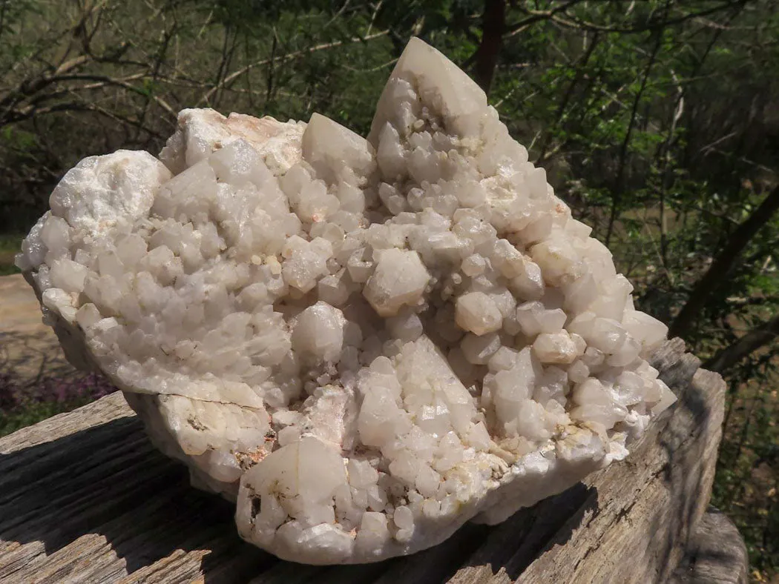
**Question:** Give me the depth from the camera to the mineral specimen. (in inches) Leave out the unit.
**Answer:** 11.6

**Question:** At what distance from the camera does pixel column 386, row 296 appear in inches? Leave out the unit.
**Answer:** 11.1

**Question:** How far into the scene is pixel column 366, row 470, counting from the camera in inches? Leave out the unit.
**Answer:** 10.8

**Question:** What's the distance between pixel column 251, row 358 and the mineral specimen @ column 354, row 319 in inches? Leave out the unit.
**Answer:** 1.3

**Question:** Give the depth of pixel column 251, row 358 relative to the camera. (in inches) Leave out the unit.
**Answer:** 11.4

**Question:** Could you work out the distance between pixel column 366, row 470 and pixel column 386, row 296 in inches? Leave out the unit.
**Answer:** 2.0

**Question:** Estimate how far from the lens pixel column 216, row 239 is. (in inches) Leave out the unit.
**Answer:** 11.1

